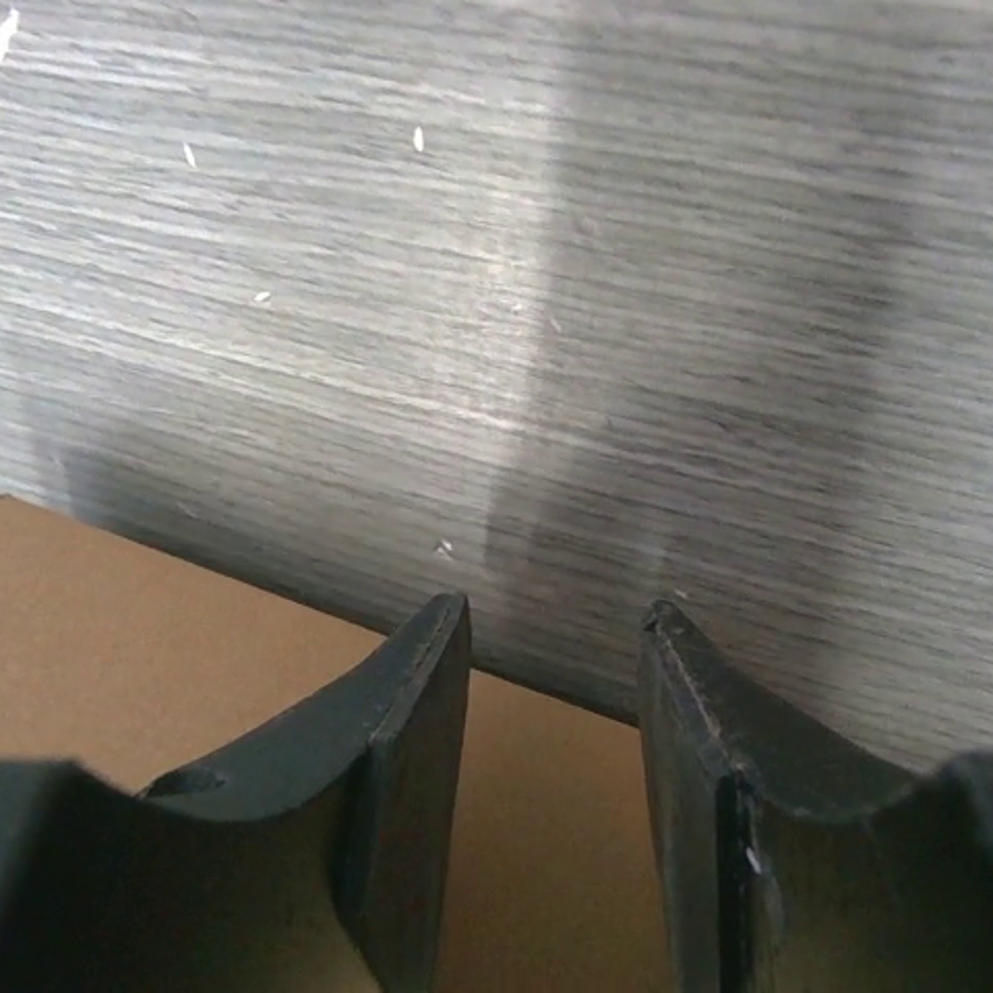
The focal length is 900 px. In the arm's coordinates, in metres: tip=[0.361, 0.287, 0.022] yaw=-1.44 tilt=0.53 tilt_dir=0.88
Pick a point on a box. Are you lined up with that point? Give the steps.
Box: pixel (32, 642)
Where the gripper would land: (574, 578)
Gap right in the picture: about -0.089 m
Gap up in the picture: about -0.010 m
Picture right, in the arm's axes = (cos(yaw), sin(yaw)) = (cos(-1.44), sin(-1.44)) = (0.130, -0.991)
Picture up, in the arm's axes = (-sin(yaw), cos(yaw)) = (0.991, 0.130)
Move = gap right * picture right + gap up * picture up = -0.089 * (0.130, -0.991) + (-0.010) * (0.991, 0.130) = (-0.021, 0.087) m
Target = tip + move = (0.361, 0.287) + (-0.021, 0.087) = (0.340, 0.374) m
Distance to move = sqrt((-0.021)^2 + 0.087^2) = 0.089 m
Lined up (within 0.02 m)? 0.089 >= 0.02, so no
